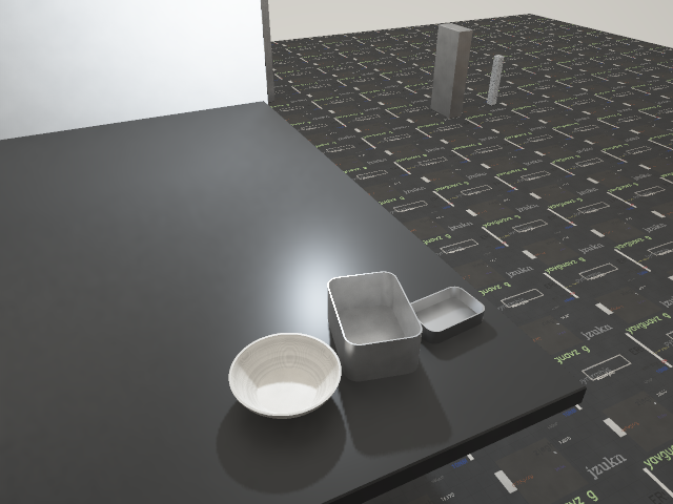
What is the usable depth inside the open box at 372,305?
6 cm.
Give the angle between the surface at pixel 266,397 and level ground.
0°.
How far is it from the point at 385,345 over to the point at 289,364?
12 cm.
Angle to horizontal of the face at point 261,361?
47°.
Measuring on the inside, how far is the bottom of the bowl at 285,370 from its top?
3 cm.
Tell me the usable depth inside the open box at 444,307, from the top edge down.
2 cm.
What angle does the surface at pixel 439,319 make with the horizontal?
0°.
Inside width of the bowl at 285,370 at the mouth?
12 cm.
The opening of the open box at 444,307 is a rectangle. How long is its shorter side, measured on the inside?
6 cm.
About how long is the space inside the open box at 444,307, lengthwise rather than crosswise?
9 cm.
